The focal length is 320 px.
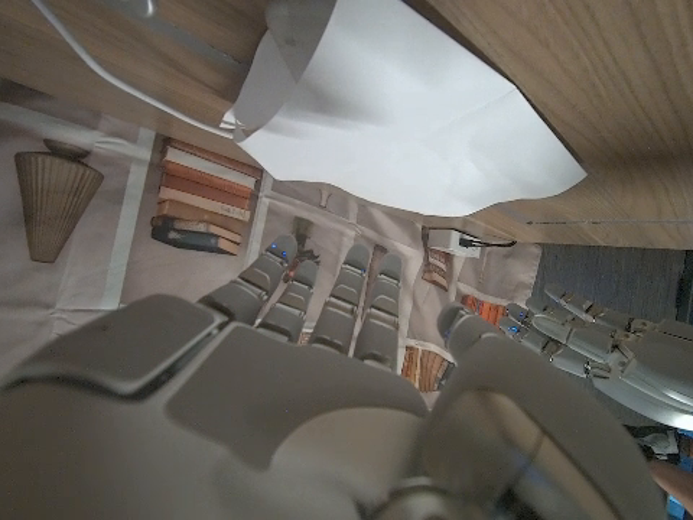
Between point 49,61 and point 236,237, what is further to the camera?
point 236,237

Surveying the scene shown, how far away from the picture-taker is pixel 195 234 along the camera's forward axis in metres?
0.499

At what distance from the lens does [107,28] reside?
23.9cm

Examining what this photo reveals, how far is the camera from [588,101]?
208 mm

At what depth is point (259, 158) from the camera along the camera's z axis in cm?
26.7

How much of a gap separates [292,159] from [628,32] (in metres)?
0.221

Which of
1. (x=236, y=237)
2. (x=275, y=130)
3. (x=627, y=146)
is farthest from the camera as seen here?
(x=236, y=237)

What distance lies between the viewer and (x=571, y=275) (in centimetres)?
164.2

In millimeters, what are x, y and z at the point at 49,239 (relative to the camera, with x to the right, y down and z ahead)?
(-358, -22, 411)

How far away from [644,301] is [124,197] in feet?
6.443

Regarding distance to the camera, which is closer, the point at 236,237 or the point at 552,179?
the point at 552,179

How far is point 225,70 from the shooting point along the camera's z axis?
10.21 inches

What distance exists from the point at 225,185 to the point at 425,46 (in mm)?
406

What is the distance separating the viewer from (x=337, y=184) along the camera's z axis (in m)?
0.359

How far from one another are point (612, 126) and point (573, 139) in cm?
3.0

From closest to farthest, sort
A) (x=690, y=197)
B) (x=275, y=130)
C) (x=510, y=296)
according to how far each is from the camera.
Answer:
(x=275, y=130), (x=690, y=197), (x=510, y=296)

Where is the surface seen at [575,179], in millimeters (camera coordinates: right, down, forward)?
(213, -68, 289)

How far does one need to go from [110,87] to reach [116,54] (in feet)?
0.285

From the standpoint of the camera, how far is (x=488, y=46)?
179 millimetres

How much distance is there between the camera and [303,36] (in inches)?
6.69

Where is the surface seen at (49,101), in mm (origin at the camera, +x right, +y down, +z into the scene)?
(-344, -169, 400)

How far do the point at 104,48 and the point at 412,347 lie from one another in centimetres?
72.4

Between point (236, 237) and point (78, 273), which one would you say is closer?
point (78, 273)
